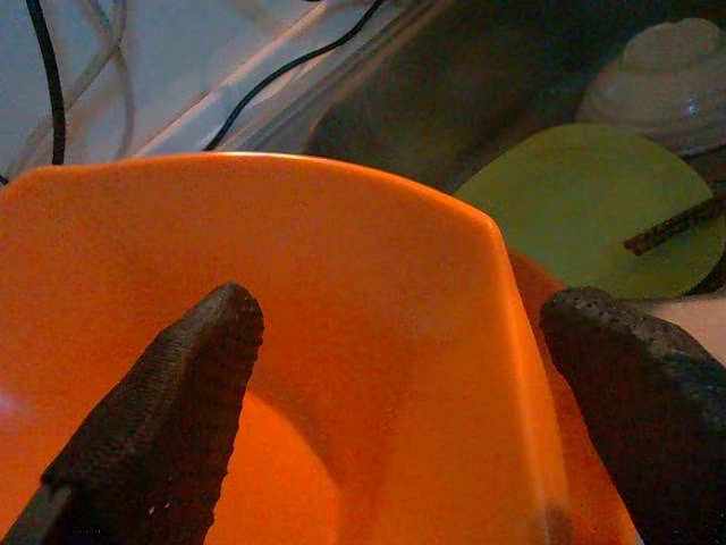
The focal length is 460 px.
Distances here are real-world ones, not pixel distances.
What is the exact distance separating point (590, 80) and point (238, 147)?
364mm

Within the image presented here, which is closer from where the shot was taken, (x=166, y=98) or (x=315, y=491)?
(x=315, y=491)

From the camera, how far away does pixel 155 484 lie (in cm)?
6.1

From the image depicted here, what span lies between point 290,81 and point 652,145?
0.33m

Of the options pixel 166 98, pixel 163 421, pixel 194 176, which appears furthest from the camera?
pixel 166 98

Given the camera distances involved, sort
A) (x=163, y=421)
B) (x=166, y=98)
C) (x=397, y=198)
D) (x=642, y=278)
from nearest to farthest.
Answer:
1. (x=163, y=421)
2. (x=397, y=198)
3. (x=642, y=278)
4. (x=166, y=98)

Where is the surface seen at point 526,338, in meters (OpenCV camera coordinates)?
(0.030, 0.011, 0.085)

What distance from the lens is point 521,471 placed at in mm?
76

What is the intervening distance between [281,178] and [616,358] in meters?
0.09

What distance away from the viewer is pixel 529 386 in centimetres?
8.1

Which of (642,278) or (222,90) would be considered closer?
(642,278)

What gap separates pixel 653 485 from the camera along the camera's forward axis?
0.223ft

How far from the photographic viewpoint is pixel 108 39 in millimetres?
346

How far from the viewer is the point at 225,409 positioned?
0.08 metres

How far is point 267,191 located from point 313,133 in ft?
0.83

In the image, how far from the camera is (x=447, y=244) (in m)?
0.10

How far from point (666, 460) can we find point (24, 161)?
43.0 cm

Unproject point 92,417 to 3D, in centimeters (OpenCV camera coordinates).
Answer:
(-3.8, 1.9, 6.2)

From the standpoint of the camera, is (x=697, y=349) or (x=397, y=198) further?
(x=397, y=198)

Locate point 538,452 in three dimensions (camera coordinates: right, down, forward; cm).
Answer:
(2.8, 2.8, 7.5)

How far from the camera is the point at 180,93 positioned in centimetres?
39.6

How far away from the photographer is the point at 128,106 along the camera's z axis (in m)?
0.38
